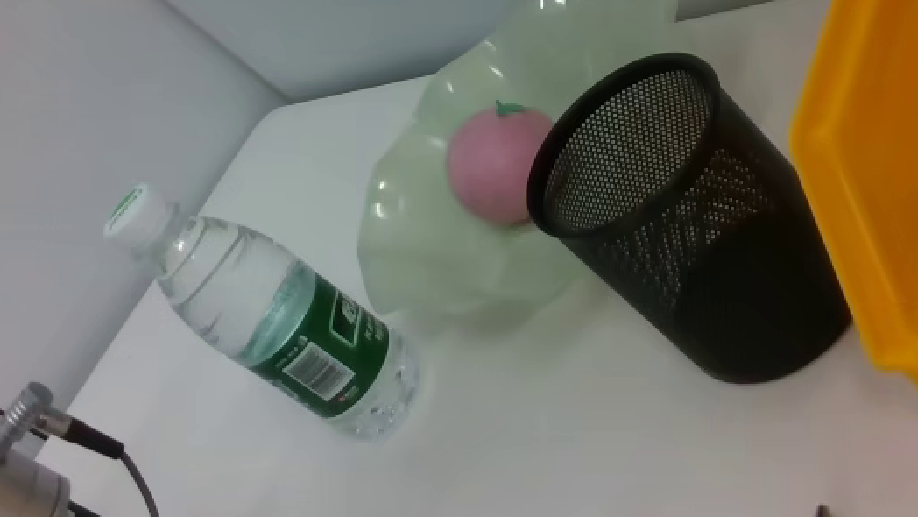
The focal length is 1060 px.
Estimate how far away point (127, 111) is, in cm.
95.7
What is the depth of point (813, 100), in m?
0.296
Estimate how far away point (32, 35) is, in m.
0.915
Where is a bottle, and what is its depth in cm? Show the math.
Location: (277, 323)
Edges: (115, 208), (408, 404)
Size in the image = sqrt((408 - 115)**2 + (404 - 208)**2) = 353 px
Physical size ~ 18.1 cm
Depth = focal length * physical size / size in the image = 1060 * 18.1 / 353 = 54.4 cm
